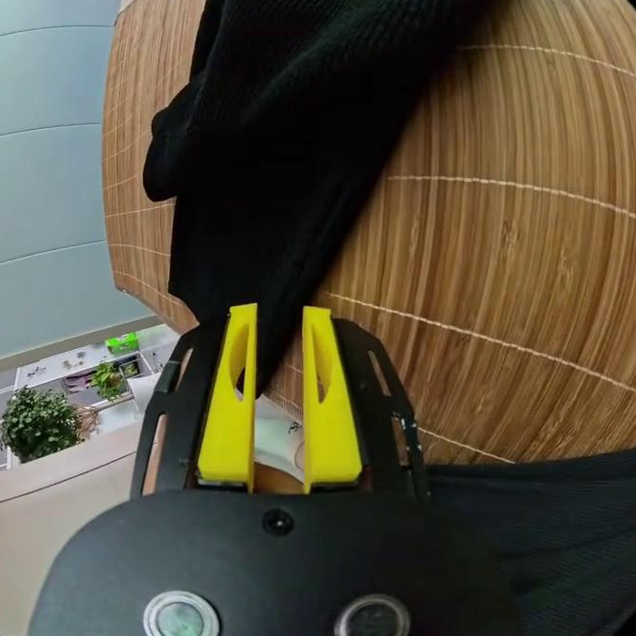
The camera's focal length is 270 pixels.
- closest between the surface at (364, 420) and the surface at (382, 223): surface at (364, 420)
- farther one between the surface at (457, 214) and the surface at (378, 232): surface at (378, 232)
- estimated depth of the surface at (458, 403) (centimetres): 14
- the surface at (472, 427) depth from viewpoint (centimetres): 14
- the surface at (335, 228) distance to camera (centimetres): 15
